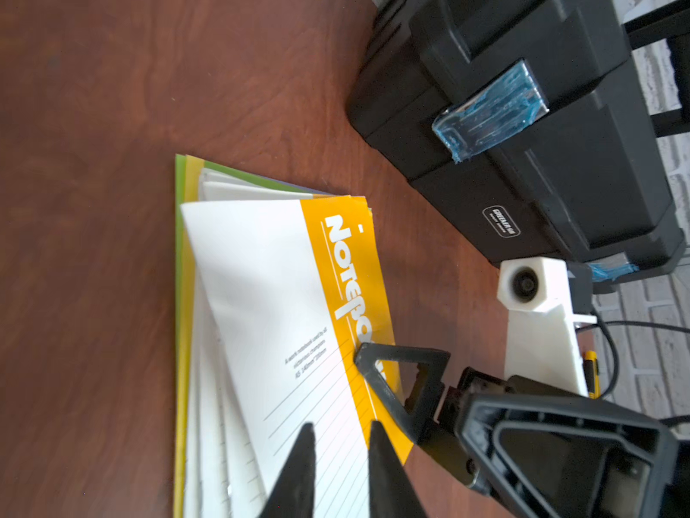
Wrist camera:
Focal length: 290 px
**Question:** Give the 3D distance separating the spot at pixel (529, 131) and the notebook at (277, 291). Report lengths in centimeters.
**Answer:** 22 centimeters

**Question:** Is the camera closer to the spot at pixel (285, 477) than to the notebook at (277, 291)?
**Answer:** Yes

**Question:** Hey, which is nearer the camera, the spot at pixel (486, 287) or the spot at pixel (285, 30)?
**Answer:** The spot at pixel (285, 30)

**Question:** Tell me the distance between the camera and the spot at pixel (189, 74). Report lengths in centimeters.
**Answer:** 20 centimeters

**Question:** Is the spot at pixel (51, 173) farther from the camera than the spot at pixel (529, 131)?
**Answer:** No

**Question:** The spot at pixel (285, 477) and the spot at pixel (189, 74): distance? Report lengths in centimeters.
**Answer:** 23 centimeters

